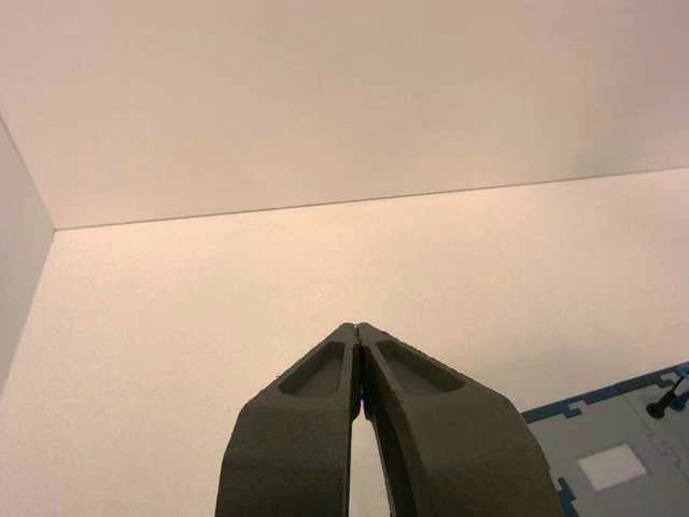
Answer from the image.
Judging by eye, pixel 469,210 is 0.696 metres from the camera.
Relative to the camera, pixel 251,287 sits at a depth of 0.591 metres.
Measured from the camera, pixel 237,283 is 0.594 metres away.
The camera depth at pixel 501,307 is 0.575 metres.
Pixel 591,205 appears at a camera distance of 0.710 metres.
